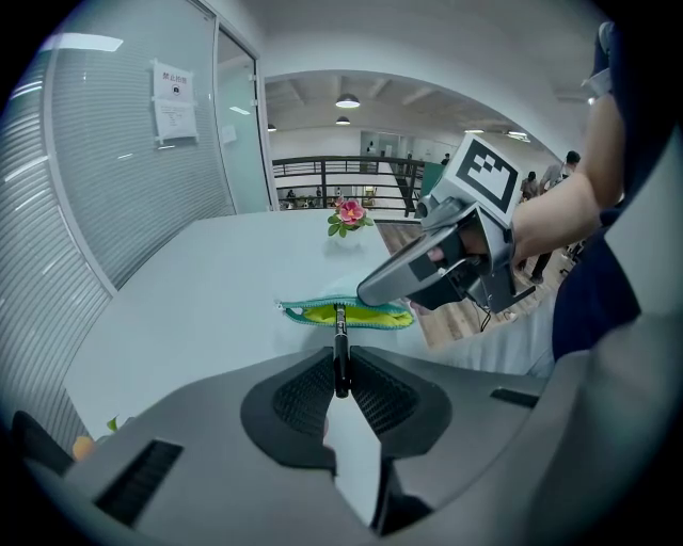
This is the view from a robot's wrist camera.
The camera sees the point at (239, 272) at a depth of 39 cm.
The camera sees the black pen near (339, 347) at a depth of 11 cm.
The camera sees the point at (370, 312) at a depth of 17 cm.
